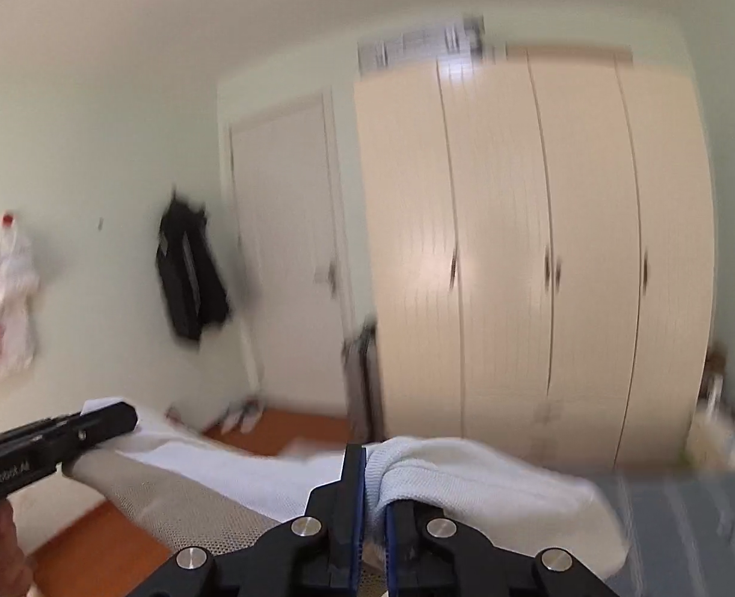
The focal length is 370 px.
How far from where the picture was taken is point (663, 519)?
1.861 ft

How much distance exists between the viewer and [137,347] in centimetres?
193.7

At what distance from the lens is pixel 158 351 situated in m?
2.069

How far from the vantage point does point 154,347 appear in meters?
2.049

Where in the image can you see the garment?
[452, 475]

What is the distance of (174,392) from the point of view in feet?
7.067

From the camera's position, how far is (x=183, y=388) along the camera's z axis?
223.0cm

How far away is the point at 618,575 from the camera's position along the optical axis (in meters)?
0.470
